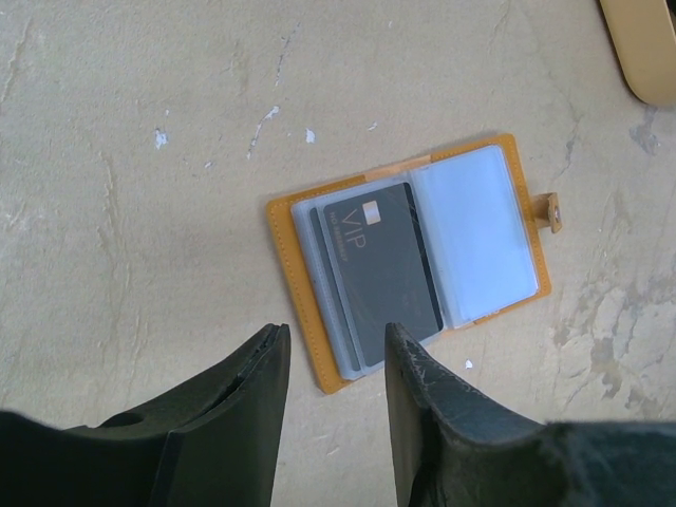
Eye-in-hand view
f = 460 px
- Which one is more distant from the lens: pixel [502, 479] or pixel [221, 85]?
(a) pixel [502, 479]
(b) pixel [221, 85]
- b
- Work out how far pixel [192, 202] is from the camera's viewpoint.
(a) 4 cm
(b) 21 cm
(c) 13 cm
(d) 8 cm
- b
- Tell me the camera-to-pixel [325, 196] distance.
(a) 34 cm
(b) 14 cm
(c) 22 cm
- c
